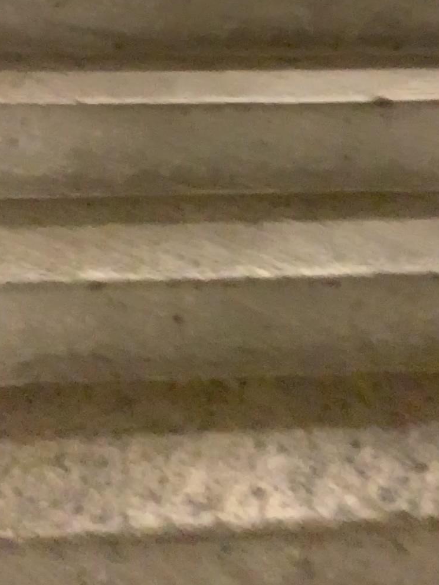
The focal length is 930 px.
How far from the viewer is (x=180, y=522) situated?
105cm

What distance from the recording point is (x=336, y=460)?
116cm

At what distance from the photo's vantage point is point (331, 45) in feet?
5.44

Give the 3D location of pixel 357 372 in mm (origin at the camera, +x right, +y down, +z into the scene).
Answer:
(193, 111, 1299)

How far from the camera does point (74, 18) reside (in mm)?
1640

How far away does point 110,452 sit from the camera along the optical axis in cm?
117

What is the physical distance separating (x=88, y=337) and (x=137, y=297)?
9 centimetres

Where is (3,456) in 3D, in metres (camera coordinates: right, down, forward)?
(-0.26, 0.20, 1.15)

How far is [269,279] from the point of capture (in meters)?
1.26

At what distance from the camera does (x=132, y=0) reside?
5.42 feet

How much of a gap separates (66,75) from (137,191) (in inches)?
8.9

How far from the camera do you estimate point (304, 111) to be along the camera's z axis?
1455 mm

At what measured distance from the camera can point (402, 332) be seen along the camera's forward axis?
51.6 inches

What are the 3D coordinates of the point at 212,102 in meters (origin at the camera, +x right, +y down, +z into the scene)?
(-0.01, -0.30, 1.44)
